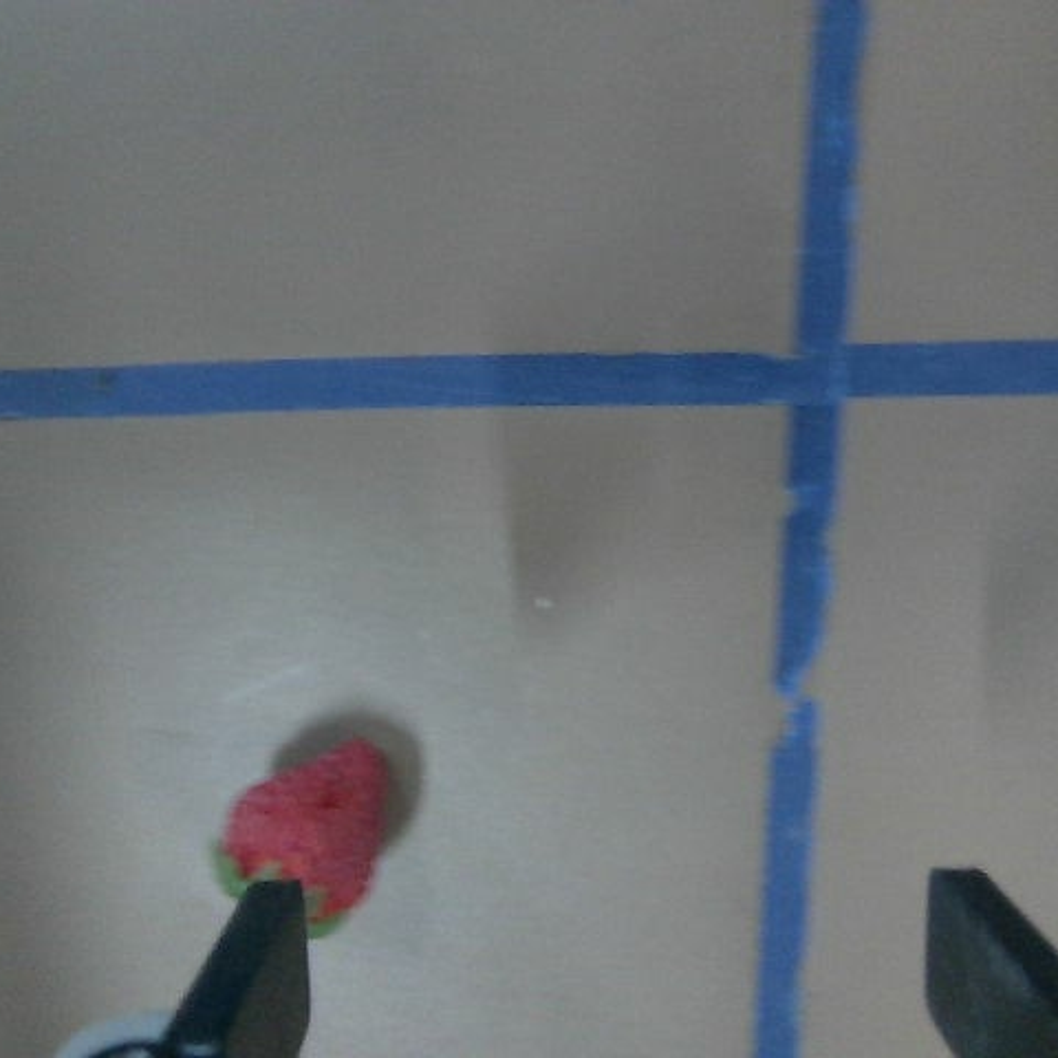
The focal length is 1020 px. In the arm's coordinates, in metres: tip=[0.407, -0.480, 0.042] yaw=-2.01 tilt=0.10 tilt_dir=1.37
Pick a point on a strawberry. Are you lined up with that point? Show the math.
Strawberry: at (305, 825)
Where the gripper would land: (616, 788)
Gap right in the picture ≈ -0.057 m
Gap up in the picture ≈ 0.000 m
Picture right, in the arm's axes = (cos(yaw), sin(yaw)) = (cos(-2.01), sin(-2.01)) = (-0.425, -0.905)
Picture up, in the arm's axes = (-sin(yaw), cos(yaw)) = (0.905, -0.425)
Move = gap right × picture right + gap up × picture up = -0.057 × (-0.425, -0.905) + 0.000 × (0.905, -0.425) = (0.024, 0.052) m
New position = tip + move = (0.407, -0.480) + (0.024, 0.052) = (0.431, -0.428) m
Length of the move = √(0.024² + 0.052²) = 0.057 m
Lined up (within 0.02 m)? 0.057 ≥ 0.02, so no
